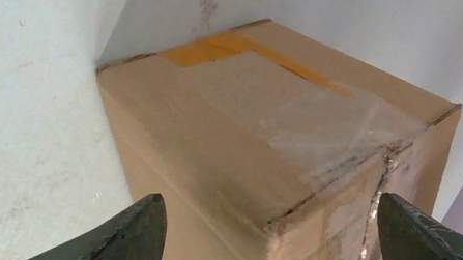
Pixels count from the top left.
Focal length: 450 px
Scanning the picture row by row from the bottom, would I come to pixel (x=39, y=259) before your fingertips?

Yes.

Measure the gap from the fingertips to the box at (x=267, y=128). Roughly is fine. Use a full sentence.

Right now, the box at (x=267, y=128) is 3 cm from the gripper tips.

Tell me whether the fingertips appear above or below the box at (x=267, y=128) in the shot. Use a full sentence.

In the shot, the fingertips are below the box at (x=267, y=128).

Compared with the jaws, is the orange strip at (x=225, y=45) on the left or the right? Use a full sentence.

Compared with the jaws, the orange strip at (x=225, y=45) is off to the left.

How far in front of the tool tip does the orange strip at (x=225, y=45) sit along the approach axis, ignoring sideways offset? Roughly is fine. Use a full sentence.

Along the gripper's pointing direction, the orange strip at (x=225, y=45) lies ahead of the fingertips by 9 cm.

